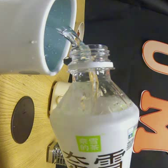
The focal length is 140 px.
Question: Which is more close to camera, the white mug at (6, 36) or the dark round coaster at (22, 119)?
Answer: white mug

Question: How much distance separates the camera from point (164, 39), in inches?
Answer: 32.5

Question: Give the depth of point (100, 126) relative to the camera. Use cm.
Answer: 7.1

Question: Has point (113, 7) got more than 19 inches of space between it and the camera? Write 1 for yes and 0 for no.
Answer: 1

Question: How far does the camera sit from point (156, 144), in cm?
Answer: 60.1

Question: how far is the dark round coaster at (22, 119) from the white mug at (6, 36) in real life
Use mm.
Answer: 194

